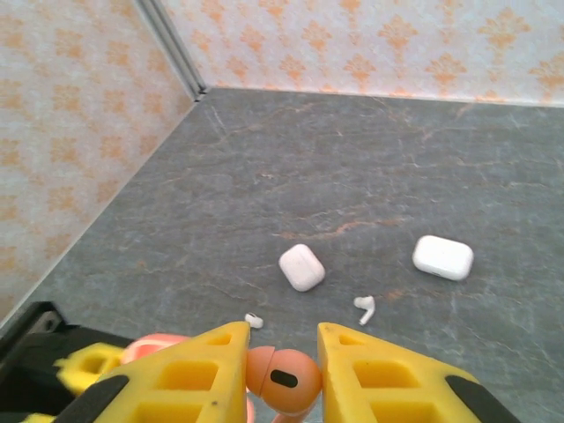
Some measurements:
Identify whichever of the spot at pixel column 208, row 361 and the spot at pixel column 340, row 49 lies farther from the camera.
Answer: The spot at pixel column 340, row 49.
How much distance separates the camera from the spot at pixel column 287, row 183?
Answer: 21.5 inches.
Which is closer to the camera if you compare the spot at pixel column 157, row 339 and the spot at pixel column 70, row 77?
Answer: The spot at pixel column 157, row 339.
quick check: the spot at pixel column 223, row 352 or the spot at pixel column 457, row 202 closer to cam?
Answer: The spot at pixel column 223, row 352.
